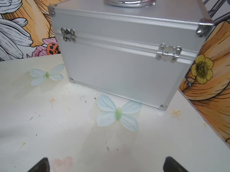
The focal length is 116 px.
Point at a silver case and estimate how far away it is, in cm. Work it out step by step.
Location: (123, 59)
Edges: (49, 12), (195, 59)
Size in pixels = √((195 − 49)² + (59 − 12)²) = 153 px
Real size ≈ 25.8 cm
Distance = focal length × real size / size in pixels = 116 × 25.8 / 153 = 19.6 cm
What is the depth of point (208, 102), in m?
0.264
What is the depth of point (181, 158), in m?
0.197
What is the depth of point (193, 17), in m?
0.155
